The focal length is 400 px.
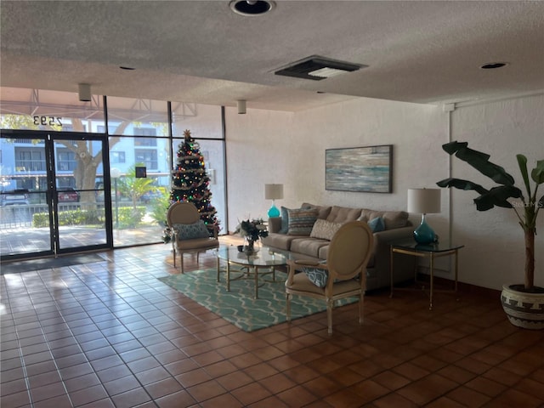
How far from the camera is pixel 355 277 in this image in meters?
4.46

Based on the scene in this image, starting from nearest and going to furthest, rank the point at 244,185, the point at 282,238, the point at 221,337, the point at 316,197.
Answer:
the point at 221,337
the point at 282,238
the point at 316,197
the point at 244,185

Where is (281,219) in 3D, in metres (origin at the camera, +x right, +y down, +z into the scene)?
(0.17, 0.27, 6.99)

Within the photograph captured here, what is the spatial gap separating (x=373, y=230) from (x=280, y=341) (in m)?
2.29

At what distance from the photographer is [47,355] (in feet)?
11.6

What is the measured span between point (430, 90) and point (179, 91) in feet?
12.2

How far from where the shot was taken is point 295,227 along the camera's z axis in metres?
6.62

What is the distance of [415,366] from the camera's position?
326cm

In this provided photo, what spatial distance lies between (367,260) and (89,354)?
278 centimetres

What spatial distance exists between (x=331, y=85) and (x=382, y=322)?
2.51 metres

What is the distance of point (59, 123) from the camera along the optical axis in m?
7.59

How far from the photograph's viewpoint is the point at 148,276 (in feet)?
19.9

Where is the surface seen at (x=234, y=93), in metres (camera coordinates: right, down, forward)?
(-0.61, -1.77, 6.43)

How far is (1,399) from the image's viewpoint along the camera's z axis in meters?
2.89

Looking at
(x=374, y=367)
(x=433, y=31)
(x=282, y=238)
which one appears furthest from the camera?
(x=282, y=238)

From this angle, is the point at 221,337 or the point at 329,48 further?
the point at 221,337

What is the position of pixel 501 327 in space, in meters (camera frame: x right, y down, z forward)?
(2.32, 1.25, 4.05)

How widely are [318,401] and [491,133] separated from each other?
389 cm

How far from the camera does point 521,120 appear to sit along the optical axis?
15.3 ft

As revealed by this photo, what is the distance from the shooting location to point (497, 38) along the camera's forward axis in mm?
2656

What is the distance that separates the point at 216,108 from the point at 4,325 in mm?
6551

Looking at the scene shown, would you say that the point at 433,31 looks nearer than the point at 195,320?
Yes

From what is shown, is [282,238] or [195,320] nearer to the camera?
[195,320]
